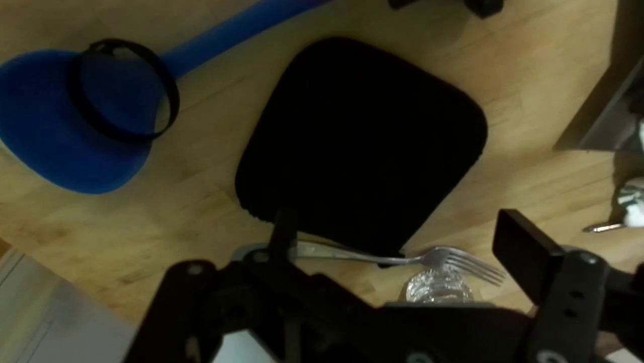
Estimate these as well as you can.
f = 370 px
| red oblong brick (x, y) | not in frame |
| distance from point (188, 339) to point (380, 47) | 7.7 inches |
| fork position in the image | (362, 256) |
